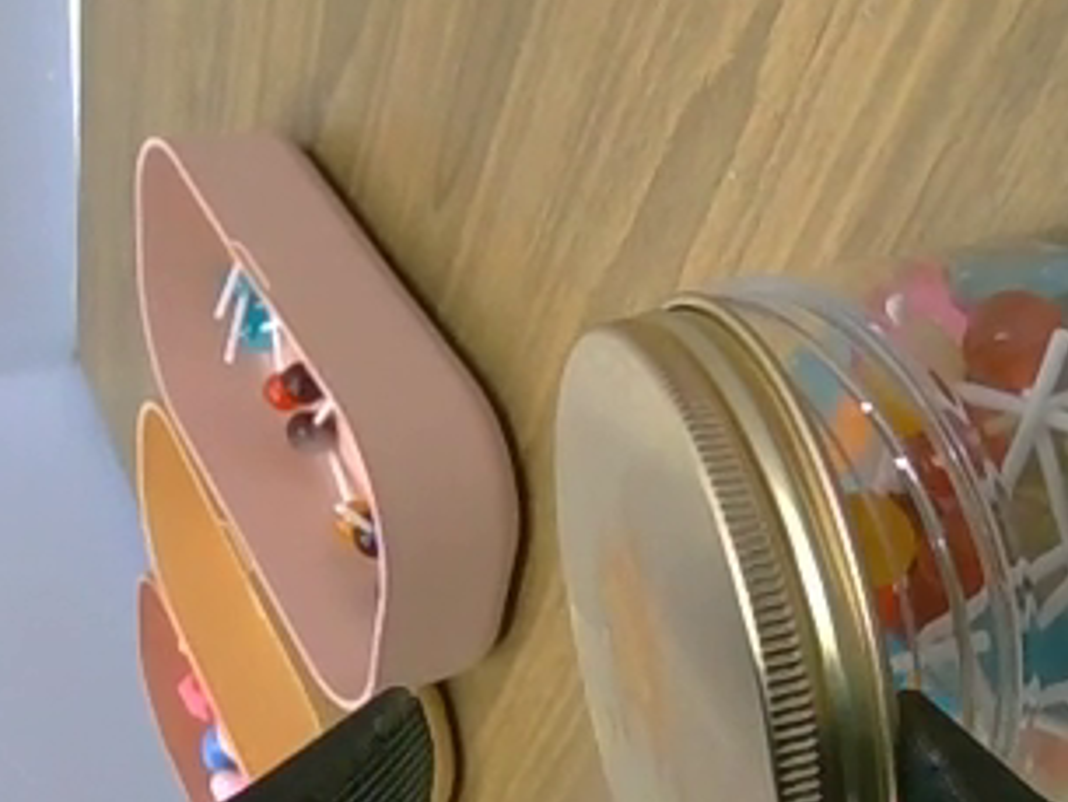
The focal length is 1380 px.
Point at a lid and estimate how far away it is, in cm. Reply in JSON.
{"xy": [723, 632], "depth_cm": 14.3}
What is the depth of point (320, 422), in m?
0.44
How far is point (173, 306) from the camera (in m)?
0.46
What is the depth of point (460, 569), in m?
0.35
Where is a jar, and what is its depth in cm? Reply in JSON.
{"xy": [964, 478], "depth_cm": 15.7}
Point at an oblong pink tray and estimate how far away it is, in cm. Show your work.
Pixel: (243, 197)
Edges: (186, 137), (466, 667)
Size in the image = √((466 - 186)² + (667 - 137)²) = 599 px
True size ≈ 17.5 cm
Depth = focal length × true size / size in the image = 1380 × 17.5 / 599 = 40.3 cm
